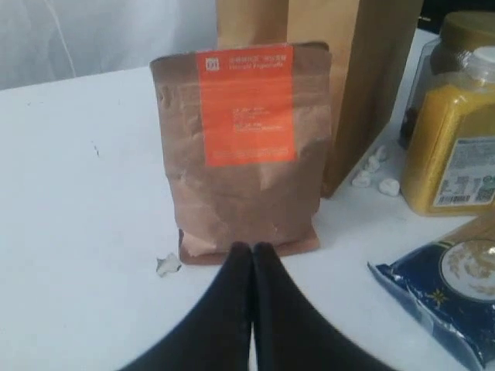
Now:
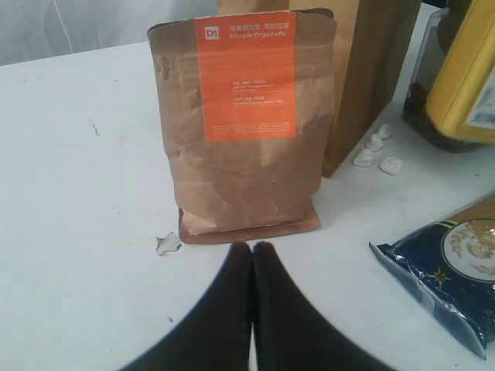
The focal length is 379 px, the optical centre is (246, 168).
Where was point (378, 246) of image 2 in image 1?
[377, 267]
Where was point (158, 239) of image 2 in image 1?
[159, 260]
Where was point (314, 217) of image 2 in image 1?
[313, 238]
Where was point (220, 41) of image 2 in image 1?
[221, 72]
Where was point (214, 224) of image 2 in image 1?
[214, 245]
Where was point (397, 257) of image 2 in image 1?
[395, 278]
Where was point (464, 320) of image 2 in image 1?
[463, 339]
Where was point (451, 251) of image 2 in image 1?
[449, 271]
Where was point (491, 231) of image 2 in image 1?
[488, 251]
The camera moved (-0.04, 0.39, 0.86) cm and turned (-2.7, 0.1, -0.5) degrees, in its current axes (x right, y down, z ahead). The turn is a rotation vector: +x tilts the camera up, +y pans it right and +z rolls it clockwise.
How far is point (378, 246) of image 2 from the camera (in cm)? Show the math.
Same point in image 1: (377, 267)
Lens distortion: small
Without the rotation = (377, 267) rotated by (2.7, -0.1, 0.5) degrees = (374, 249)
Parallax in x = 374 − 378 = -4 px, too small to triangulate
Depth by eye ≈ 30.9 cm
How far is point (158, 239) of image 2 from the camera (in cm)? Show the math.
Same point in image 1: (159, 260)
Lens distortion: small
Without the rotation = (159, 260) rotated by (2.7, -0.1, 0.5) degrees = (158, 241)
Parallax in y = 241 − 239 = 2 px, too small to triangulate
Depth by eye ≈ 32.8 cm
